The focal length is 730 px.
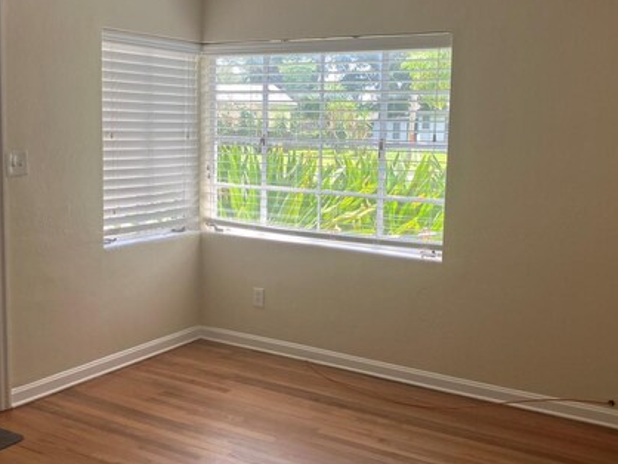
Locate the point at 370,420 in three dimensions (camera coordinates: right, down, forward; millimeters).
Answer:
(305, 939, 3701)

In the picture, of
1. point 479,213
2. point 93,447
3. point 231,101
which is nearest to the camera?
point 93,447

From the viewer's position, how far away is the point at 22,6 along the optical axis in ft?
11.5

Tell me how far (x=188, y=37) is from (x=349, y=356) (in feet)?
7.31

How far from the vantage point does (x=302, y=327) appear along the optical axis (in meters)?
4.56

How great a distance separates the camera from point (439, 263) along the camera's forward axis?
4.05m

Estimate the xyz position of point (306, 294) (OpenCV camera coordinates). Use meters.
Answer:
(-0.01, 0.39, 4.52)

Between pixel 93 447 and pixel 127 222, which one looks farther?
pixel 127 222

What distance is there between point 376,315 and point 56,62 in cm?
225

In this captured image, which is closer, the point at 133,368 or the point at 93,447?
the point at 93,447

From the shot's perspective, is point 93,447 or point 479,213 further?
point 479,213

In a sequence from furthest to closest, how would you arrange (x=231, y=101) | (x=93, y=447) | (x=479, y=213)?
(x=231, y=101) > (x=479, y=213) > (x=93, y=447)

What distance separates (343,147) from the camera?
4.34 meters

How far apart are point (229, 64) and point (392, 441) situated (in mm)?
2565

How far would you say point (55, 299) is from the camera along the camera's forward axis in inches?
153

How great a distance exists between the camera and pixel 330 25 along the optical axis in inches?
166

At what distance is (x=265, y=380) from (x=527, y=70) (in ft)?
7.22

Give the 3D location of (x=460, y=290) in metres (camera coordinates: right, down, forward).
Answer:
(0.82, 0.31, 4.00)

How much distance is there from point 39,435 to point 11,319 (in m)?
0.60

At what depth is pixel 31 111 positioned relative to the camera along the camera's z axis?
3610mm

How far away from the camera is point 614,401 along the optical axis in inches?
145

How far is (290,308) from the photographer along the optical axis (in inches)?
181

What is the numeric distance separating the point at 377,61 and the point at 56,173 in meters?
1.87
